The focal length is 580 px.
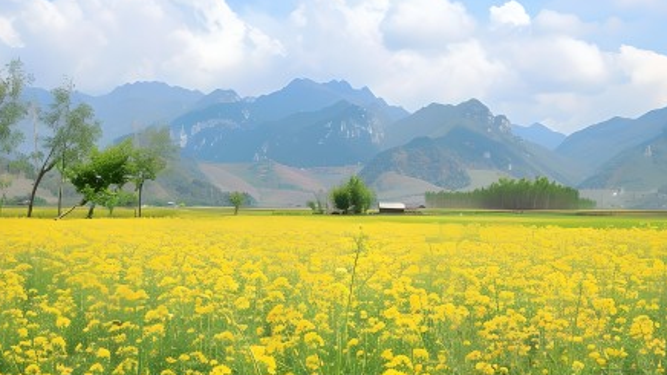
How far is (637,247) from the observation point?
762 inches

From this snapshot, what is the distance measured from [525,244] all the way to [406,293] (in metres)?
10.6

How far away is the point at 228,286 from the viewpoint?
8.76 meters

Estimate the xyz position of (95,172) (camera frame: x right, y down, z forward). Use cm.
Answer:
(-2678, -156, 6896)

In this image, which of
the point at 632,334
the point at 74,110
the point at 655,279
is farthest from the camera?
the point at 74,110

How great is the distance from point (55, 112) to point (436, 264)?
66700 mm

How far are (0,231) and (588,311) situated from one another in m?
26.9

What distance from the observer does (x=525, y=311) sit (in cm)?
917

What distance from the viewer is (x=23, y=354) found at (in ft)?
25.7

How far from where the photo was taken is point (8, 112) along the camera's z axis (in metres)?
65.4

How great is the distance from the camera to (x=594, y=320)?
24.4ft

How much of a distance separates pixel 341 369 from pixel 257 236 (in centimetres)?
2019

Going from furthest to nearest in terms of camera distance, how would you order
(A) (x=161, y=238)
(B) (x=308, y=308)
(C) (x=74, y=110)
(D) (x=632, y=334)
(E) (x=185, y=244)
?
(C) (x=74, y=110)
(A) (x=161, y=238)
(E) (x=185, y=244)
(B) (x=308, y=308)
(D) (x=632, y=334)

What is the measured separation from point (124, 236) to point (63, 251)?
690cm

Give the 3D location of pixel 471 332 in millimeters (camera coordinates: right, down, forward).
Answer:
(2006, 2103, 8090)

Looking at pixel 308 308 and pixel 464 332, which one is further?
pixel 308 308

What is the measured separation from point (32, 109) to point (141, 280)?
72132mm

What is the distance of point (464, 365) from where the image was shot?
6.55 meters

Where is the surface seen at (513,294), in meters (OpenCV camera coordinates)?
(3.02, 1.80, 9.36)

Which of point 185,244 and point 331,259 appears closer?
point 331,259

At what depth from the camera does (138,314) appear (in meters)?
9.94

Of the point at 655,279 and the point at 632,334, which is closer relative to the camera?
the point at 632,334

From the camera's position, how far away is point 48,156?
234 ft
